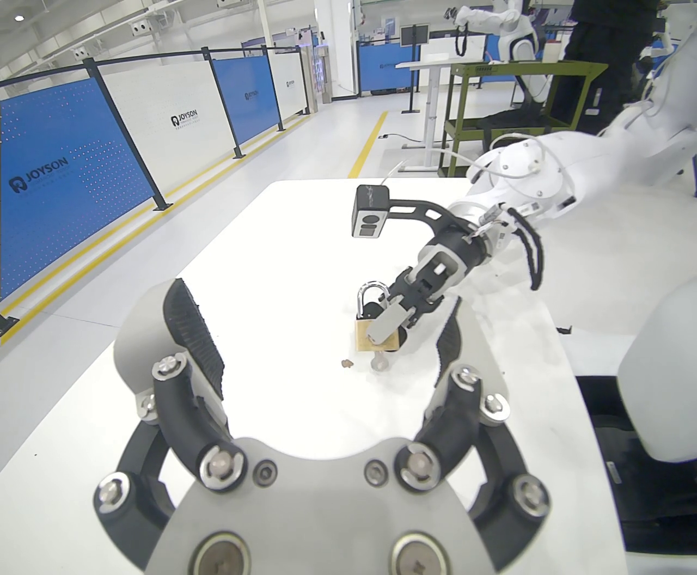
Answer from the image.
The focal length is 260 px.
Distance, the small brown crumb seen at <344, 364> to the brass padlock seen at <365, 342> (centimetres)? 5.4
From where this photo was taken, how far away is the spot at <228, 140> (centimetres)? 318.3
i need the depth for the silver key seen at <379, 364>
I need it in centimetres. 30.4
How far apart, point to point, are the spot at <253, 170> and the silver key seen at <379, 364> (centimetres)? 317.1
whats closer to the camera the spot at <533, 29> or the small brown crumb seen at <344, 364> small brown crumb seen at <344, 364>
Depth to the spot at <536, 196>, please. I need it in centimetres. 26.0
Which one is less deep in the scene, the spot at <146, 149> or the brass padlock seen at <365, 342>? brass padlock seen at <365, 342>
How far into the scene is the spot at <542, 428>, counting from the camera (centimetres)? 23.3
